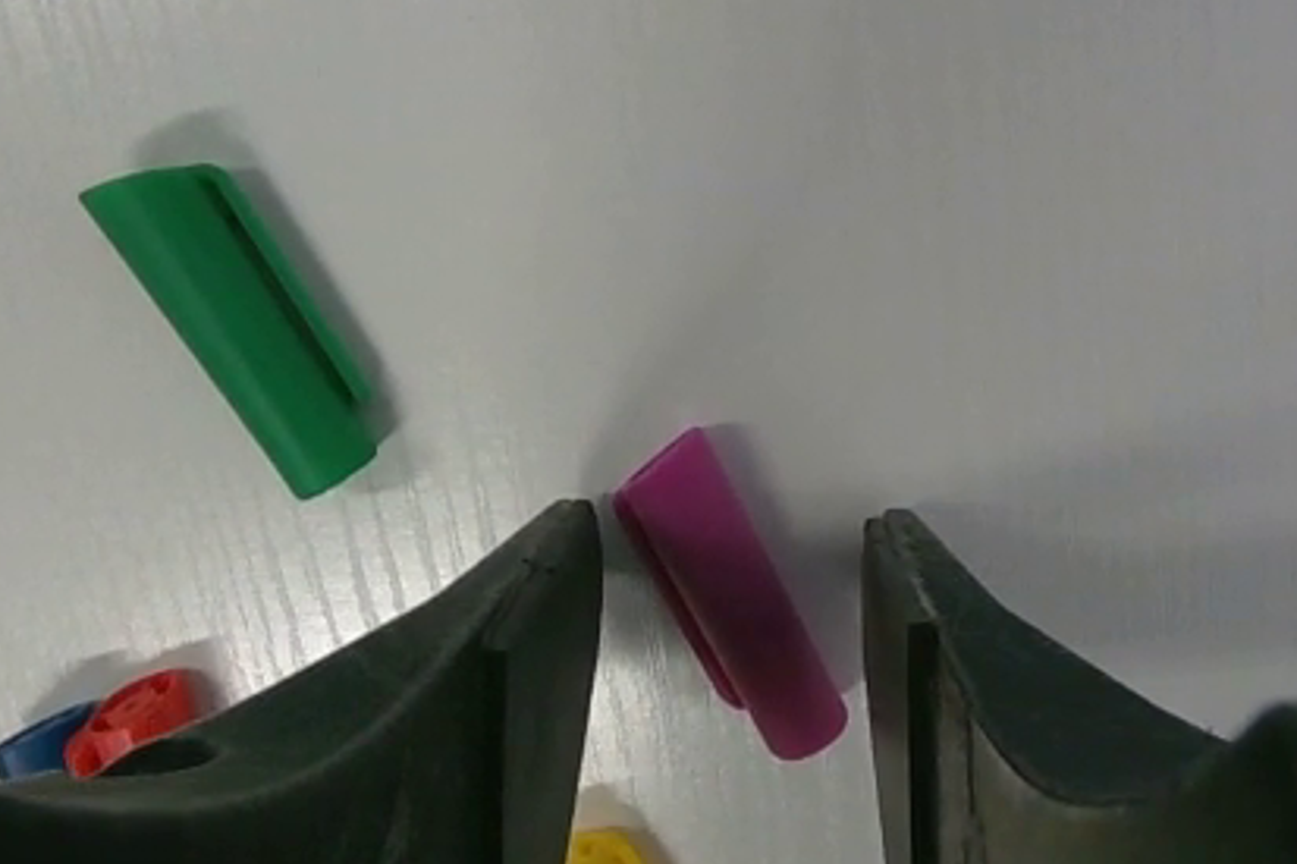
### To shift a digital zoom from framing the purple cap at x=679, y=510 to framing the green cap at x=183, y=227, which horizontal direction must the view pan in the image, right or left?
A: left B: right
A

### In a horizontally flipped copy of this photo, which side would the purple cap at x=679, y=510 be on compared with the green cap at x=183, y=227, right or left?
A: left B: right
A

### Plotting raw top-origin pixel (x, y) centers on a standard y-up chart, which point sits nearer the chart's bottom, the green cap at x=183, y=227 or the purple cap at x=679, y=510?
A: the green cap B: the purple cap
A

